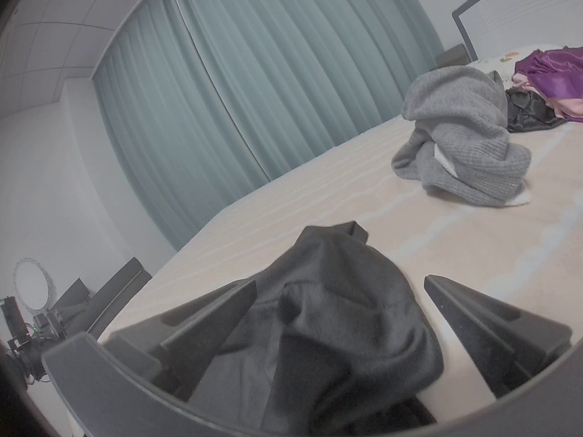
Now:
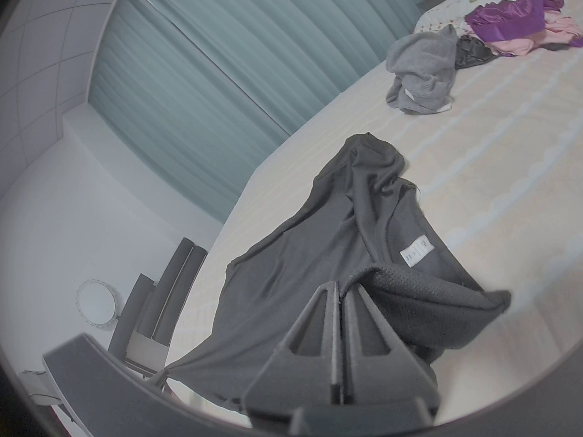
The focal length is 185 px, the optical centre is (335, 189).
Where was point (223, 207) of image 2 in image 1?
[183, 236]
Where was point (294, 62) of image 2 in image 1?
[294, 104]
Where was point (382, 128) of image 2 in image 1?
[381, 215]
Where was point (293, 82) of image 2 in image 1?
[287, 125]
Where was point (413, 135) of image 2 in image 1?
[457, 256]
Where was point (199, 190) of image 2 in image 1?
[164, 211]
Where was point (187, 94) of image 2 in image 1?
[179, 106]
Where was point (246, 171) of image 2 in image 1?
[216, 207]
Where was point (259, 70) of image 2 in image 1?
[256, 103]
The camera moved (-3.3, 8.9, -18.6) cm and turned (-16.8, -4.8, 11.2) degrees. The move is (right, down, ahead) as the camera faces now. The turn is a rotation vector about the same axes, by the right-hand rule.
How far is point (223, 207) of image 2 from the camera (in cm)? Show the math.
Same point in image 1: (183, 236)
Lens distortion: too large to triangulate
Depth ≈ 213.4 cm
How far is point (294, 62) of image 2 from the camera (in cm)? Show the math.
Same point in image 1: (294, 104)
Lens distortion: too large to triangulate
Depth ≈ 122.6 cm
